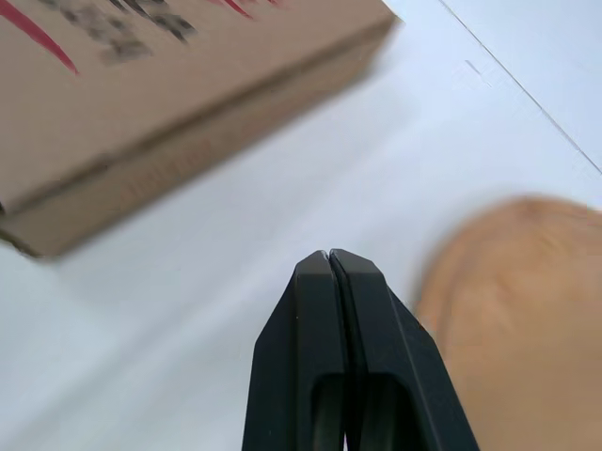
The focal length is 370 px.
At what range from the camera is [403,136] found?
23.3 centimetres

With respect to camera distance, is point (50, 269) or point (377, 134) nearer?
point (50, 269)

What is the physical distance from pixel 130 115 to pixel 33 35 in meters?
0.044

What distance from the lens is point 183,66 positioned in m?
0.141

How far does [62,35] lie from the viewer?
131 millimetres

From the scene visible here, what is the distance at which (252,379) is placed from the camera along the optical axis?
0.201ft

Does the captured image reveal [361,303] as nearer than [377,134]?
Yes

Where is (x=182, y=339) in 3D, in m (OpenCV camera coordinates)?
(-0.055, 0.052, 0.167)

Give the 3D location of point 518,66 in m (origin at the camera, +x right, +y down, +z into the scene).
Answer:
(0.171, -0.127, 0.288)

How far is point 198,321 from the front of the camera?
0.172 metres

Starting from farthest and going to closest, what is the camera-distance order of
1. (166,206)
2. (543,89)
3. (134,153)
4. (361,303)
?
(543,89) → (166,206) → (134,153) → (361,303)

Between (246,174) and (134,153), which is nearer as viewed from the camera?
(134,153)

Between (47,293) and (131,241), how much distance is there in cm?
4.1

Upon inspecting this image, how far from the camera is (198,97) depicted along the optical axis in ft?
0.454

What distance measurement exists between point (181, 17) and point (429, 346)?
0.505 feet

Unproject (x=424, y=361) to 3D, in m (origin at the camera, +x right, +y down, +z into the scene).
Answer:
(0.021, 0.023, 0.063)

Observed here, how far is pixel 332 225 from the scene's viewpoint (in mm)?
203

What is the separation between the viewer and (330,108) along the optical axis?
224 mm

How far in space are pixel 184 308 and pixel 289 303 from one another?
0.115m

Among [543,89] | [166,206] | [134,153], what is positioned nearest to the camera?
[134,153]

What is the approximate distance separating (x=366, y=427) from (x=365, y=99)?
0.681 ft

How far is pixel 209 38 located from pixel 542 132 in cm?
25.1

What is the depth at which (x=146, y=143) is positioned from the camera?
0.131 metres
